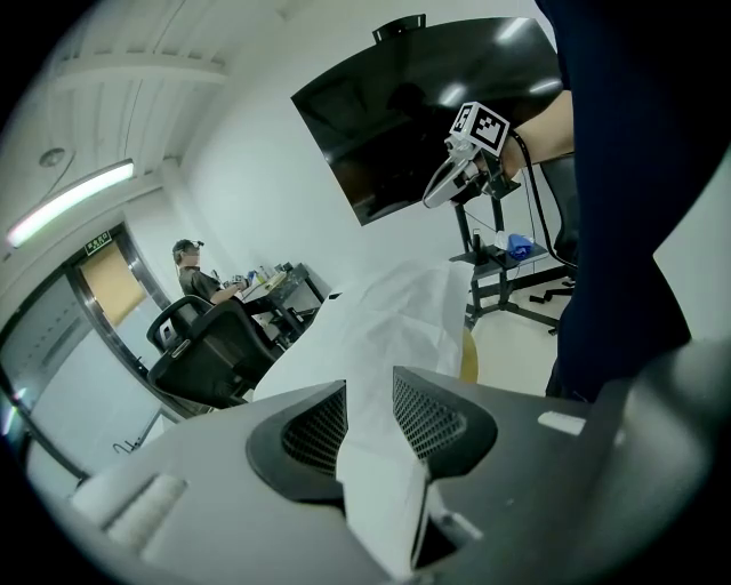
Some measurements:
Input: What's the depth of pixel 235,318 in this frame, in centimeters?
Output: Approximately 58.4 cm.
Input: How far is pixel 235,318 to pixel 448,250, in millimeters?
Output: 1336 mm or so.
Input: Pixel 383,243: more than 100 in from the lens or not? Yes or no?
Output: no
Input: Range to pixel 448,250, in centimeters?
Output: Close to 120.0 cm.
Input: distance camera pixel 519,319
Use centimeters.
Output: 98.7 cm, roughly.
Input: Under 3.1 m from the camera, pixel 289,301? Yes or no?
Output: yes
